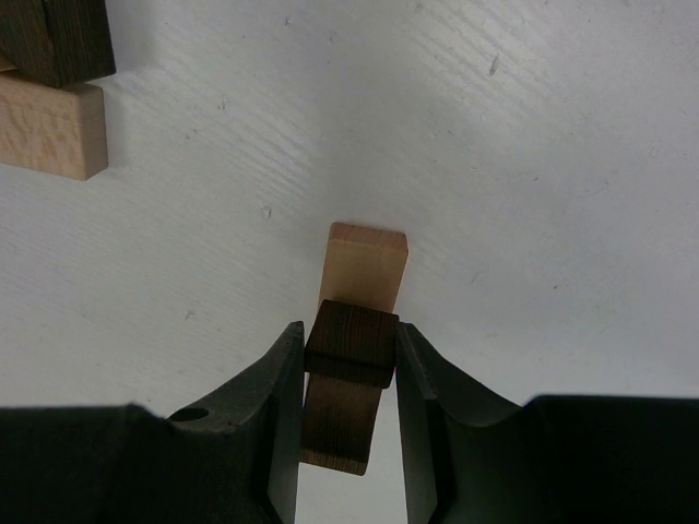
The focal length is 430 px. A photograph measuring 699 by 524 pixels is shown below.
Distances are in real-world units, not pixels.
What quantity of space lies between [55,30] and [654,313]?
0.233m

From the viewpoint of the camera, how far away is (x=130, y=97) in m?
0.143

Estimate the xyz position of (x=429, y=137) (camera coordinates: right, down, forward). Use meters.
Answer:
(0.024, -0.045, 0.146)

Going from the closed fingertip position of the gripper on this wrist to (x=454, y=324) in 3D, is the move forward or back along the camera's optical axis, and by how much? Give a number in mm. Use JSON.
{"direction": "forward", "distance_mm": 40}

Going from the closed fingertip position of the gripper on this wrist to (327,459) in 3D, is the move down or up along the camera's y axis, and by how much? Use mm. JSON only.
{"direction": "down", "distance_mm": 44}

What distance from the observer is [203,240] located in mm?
172

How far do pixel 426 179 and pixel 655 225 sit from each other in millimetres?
90

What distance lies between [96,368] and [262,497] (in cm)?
17.9

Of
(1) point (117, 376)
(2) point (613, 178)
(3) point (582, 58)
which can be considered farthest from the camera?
(1) point (117, 376)

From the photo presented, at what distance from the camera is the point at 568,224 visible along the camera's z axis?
0.162 meters

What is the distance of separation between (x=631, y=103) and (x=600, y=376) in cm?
12.6

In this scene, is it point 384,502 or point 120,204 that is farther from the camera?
point 384,502

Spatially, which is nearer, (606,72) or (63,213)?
(606,72)

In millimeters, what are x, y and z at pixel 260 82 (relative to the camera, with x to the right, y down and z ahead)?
(-32, -61, 139)

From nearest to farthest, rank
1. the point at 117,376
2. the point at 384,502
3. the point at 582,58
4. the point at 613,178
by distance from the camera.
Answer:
the point at 582,58
the point at 613,178
the point at 117,376
the point at 384,502

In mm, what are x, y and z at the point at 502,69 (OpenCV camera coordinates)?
(46, -63, 134)

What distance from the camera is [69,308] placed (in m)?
0.192

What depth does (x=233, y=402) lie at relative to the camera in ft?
0.259

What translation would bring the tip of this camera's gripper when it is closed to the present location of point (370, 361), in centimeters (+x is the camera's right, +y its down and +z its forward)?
(0.5, 1.1, -1.4)

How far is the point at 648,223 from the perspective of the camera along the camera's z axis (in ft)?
0.525

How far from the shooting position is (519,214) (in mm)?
160

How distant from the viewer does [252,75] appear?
138 mm

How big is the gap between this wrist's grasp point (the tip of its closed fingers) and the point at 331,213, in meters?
0.042

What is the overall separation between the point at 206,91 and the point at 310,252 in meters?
0.068

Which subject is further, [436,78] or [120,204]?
[120,204]

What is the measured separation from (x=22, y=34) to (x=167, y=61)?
3.8 centimetres

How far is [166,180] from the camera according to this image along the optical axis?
0.520ft
